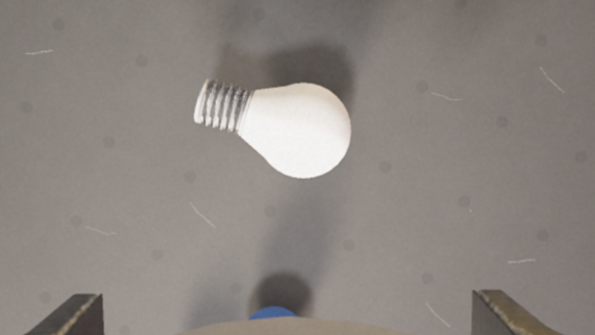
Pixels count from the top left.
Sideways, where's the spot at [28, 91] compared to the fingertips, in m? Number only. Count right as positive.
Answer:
-0.154
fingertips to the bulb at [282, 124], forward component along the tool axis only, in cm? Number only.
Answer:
8.2
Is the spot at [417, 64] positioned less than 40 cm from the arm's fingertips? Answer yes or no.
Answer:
Yes
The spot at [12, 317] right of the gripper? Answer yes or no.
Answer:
No
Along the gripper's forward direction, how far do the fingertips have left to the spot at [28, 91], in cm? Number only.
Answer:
12.9
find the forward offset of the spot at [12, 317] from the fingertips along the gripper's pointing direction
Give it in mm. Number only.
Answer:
130
